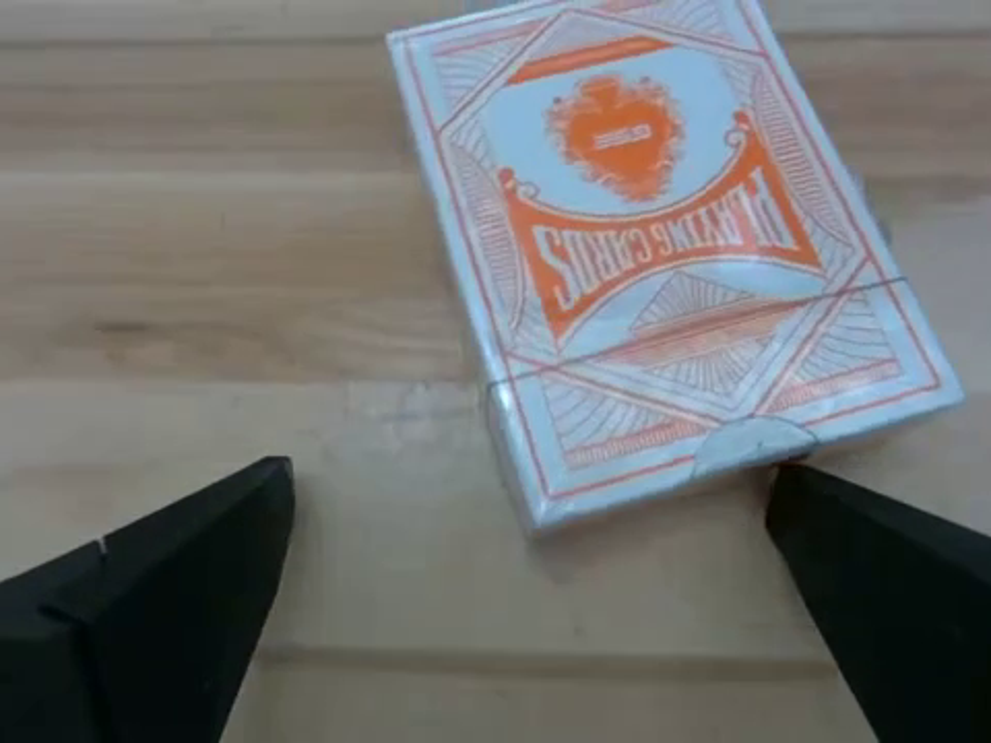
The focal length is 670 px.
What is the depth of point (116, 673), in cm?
6.3
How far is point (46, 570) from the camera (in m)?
0.067
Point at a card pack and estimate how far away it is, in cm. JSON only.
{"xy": [672, 246], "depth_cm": 9.4}
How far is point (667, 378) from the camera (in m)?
0.088
